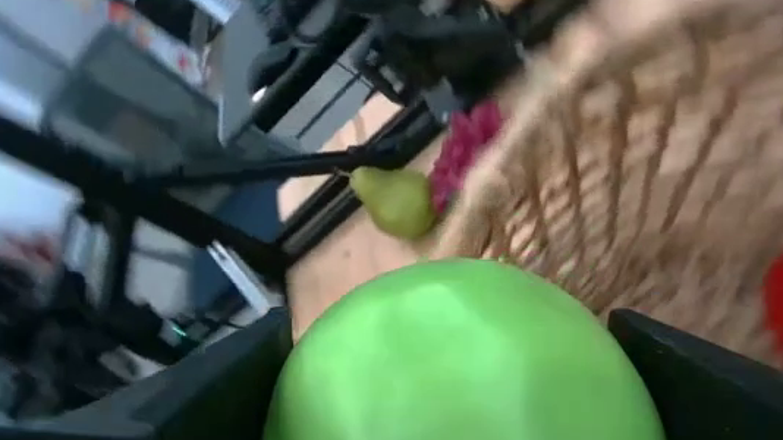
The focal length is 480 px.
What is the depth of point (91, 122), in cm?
143.8
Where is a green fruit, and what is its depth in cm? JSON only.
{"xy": [459, 382], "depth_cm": 7.0}
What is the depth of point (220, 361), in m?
0.076
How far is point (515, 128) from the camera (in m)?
0.140
